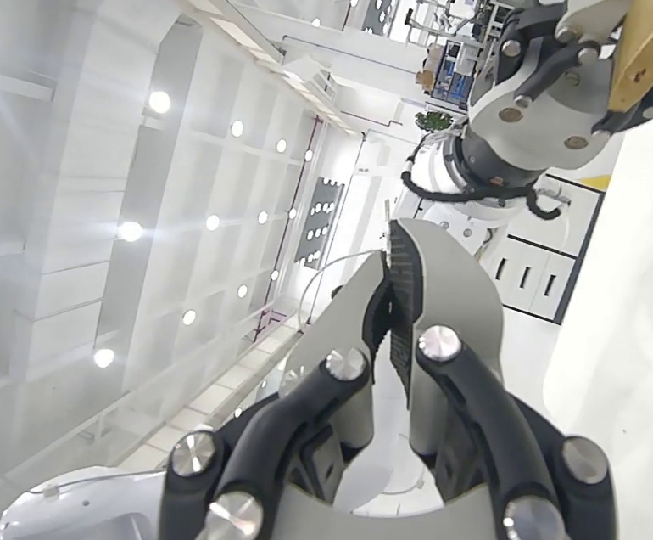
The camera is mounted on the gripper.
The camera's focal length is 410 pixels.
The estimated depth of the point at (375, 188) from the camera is 7.03 m.
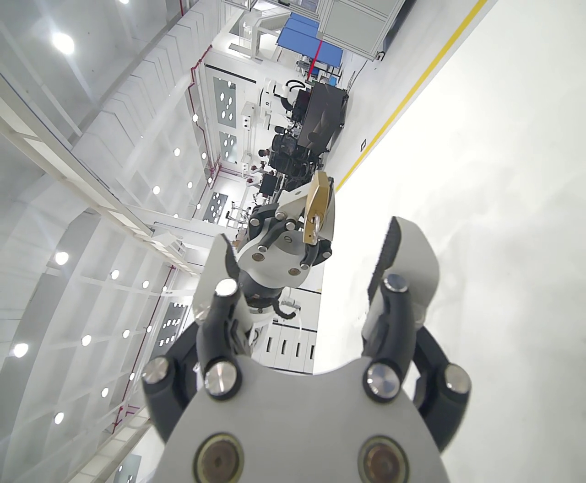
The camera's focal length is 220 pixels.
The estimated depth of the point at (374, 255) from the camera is 0.43 m.
